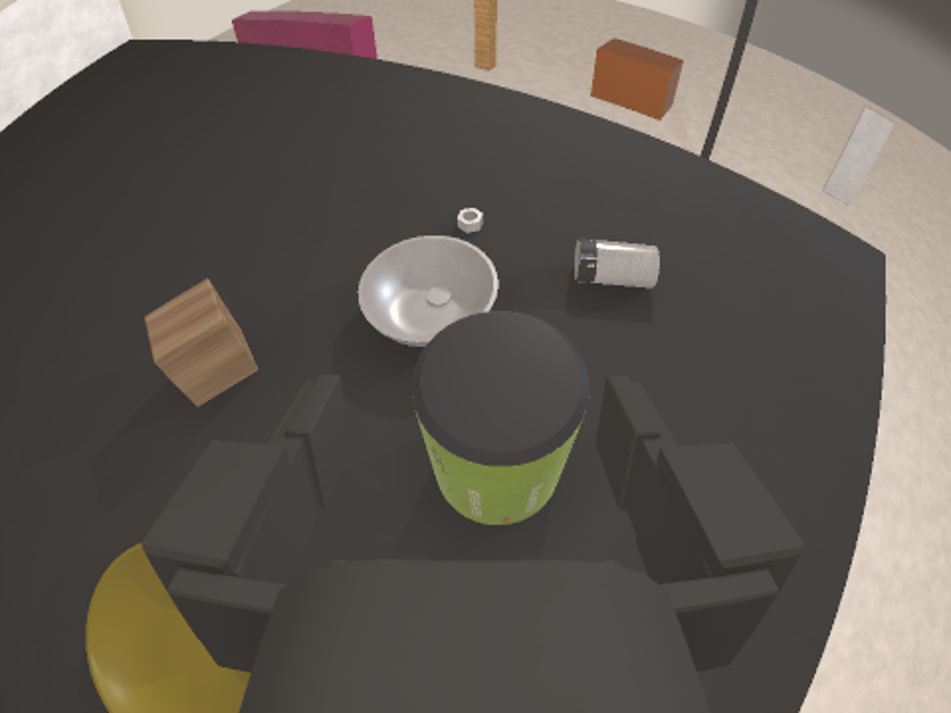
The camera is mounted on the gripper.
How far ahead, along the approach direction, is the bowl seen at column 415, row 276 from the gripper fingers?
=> 24.0cm.
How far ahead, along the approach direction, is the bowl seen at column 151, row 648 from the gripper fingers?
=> 0.6cm.
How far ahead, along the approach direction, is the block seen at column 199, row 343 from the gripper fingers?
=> 14.0cm.
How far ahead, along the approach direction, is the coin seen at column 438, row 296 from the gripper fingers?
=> 22.5cm.
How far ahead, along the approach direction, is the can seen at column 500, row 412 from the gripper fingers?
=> 4.5cm.
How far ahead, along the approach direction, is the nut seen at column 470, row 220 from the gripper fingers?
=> 28.8cm.
